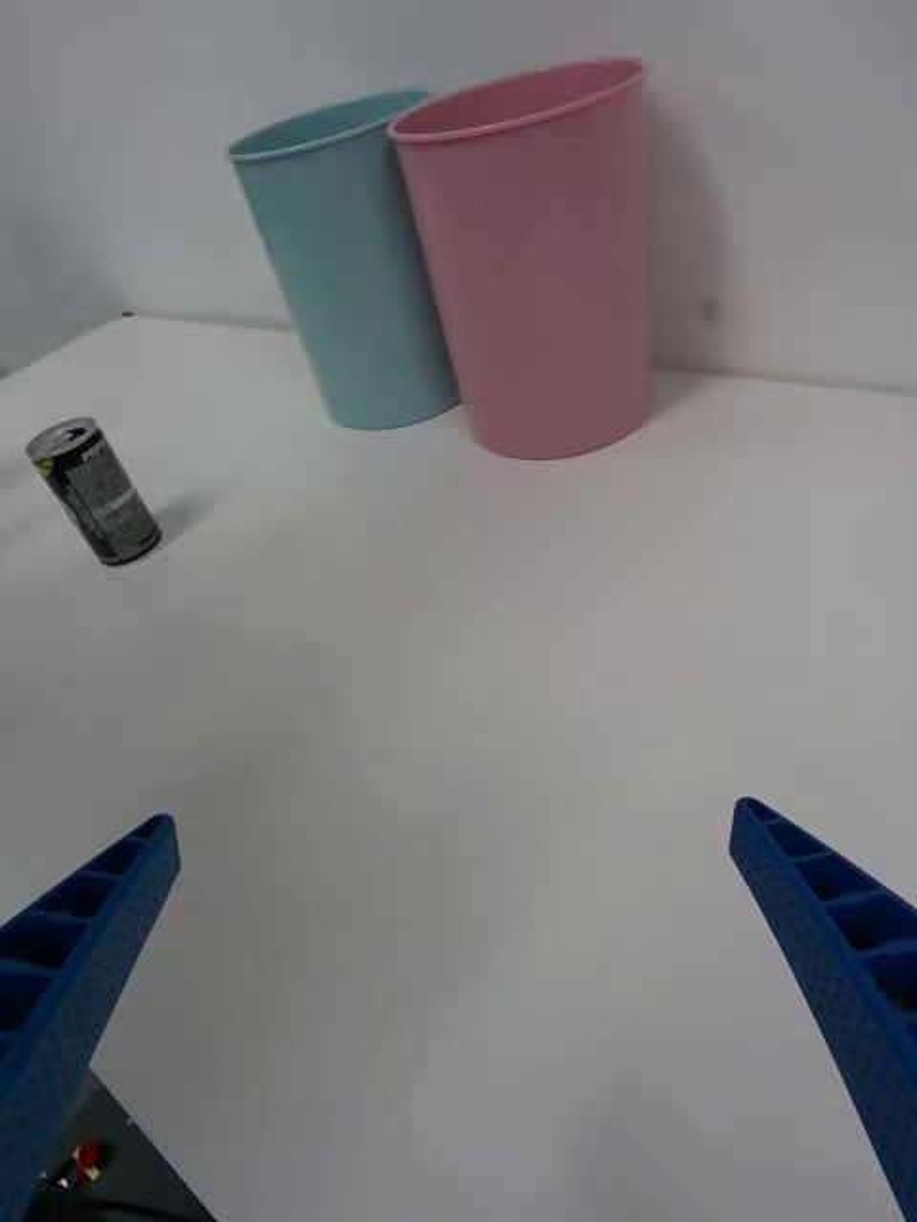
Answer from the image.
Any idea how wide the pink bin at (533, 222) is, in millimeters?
144 mm
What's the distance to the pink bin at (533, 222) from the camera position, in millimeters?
448 mm
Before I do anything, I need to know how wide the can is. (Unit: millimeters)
50 mm
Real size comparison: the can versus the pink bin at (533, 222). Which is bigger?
the pink bin
